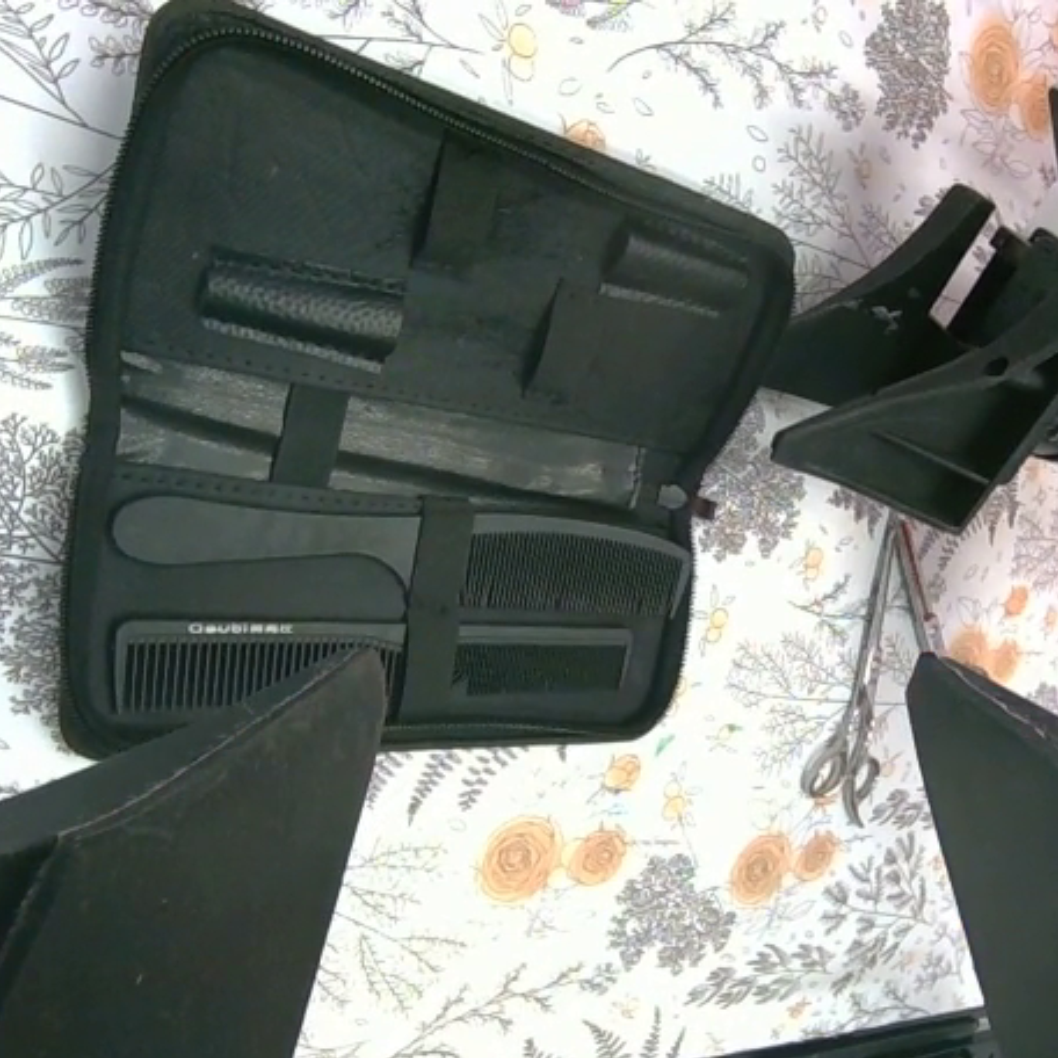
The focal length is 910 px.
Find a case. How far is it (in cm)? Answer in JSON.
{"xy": [428, 358], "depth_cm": 29.0}
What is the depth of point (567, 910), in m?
0.399
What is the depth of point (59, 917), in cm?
7.0
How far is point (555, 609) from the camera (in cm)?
34.7
